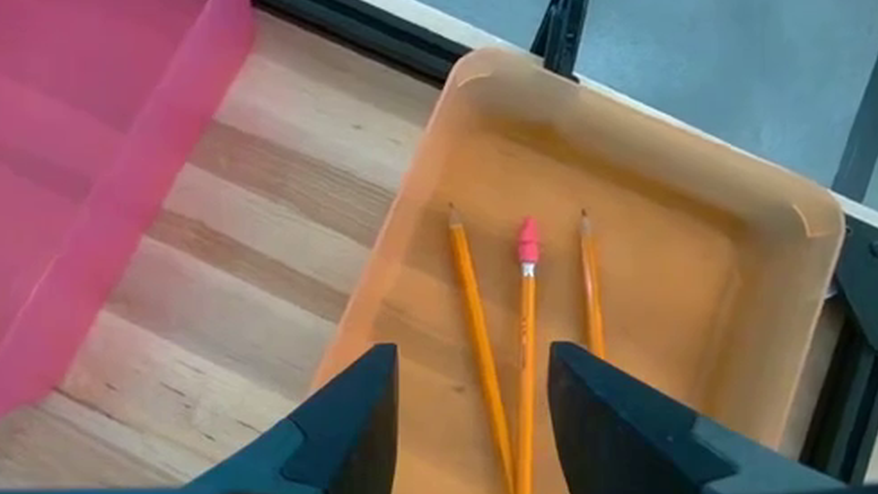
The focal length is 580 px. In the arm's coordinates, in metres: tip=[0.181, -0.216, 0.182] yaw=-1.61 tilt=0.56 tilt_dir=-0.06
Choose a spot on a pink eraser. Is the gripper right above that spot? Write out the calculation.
Pink eraser: pixel (528, 236)
Where the gripper would land: (443, 378)
Gap right in the image ≈ 0.044 m
Gap up in the image ≈ 0.073 m
Image right, in the arm's axes = (cos(yaw), sin(yaw)) = (cos(-1.61), sin(-1.61)) = (-0.039, -0.999)
Image up, in the arm's axes = (-sin(yaw), cos(yaw)) = (0.999, -0.039)
Move = gap right × image right + gap up × image up = 0.044 × (-0.039, -0.999) + 0.073 × (0.999, -0.039) = (0.071, -0.047) m
Target = tip + move = (0.181, -0.216) + (0.071, -0.047) = (0.252, -0.263) m
Distance to move = √(0.071² + (-0.047)²) = 0.085 m
Lined up (within 0.02 m)? 0.085 ≥ 0.02, so no
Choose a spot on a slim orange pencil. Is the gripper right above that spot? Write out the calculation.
Slim orange pencil: pixel (588, 250)
Where the gripper would land: (443, 378)
Gap right in the image ≈ 0.076 m
Gap up in the image ≈ 0.067 m
Image right, in the arm's axes = (cos(yaw), sin(yaw)) = (cos(-1.61), sin(-1.61)) = (-0.039, -0.999)
Image up, in the arm's axes = (-sin(yaw), cos(yaw)) = (0.999, -0.039)
Move = gap right × image right + gap up × image up = 0.076 × (-0.039, -0.999) + 0.067 × (0.999, -0.039) = (0.064, -0.079) m
Target = tip + move = (0.181, -0.216) + (0.064, -0.079) = (0.245, -0.295) m
Distance to move = √(0.064² + (-0.079)²) = 0.102 m
Lined up (within 0.02 m)? 0.102 ≥ 0.02, so no
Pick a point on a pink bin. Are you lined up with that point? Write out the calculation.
Pink bin: pixel (42, 56)
Where the gripper would land: (443, 378)
Gap right in the image ≈ -0.223 m
Gap up in the image ≈ 0.173 m
Image right, in the arm's axes = (cos(yaw), sin(yaw)) = (cos(-1.61), sin(-1.61)) = (-0.039, -0.999)
Image up, in the arm's axes = (-sin(yaw), cos(yaw)) = (0.999, -0.039)
Move = gap right × image right + gap up × image up = -0.223 × (-0.039, -0.999) + 0.173 × (0.999, -0.039) = (0.182, 0.216) m
Target = tip + move = (0.181, -0.216) + (0.182, 0.216) = (0.363, 0.000) m
Distance to move = √(0.182² + 0.216²) = 0.282 m
Lined up (within 0.02 m)? 0.282 ≥ 0.02, so no
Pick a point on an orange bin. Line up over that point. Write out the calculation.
Orange bin: pixel (720, 229)
Where the gripper would land: (443, 378)
Gap right in the image ≈ 0.151 m
Gap up in the image ≈ 0.080 m
Image right, in the arm's axes = (cos(yaw), sin(yaw)) = (cos(-1.61), sin(-1.61)) = (-0.039, -0.999)
Image up, in the arm's axes = (-sin(yaw), cos(yaw)) = (0.999, -0.039)
Move = gap right × image right + gap up × image up = 0.151 × (-0.039, -0.999) + 0.080 × (0.999, -0.039) = (0.074, -0.154) m
Target = tip + move = (0.181, -0.216) + (0.074, -0.154) = (0.255, -0.370) m
Distance to move = √(0.074² + (-0.154)²) = 0.171 m
Lined up before the move (within 0.02 m)? 0.171 ≥ 0.02, so no
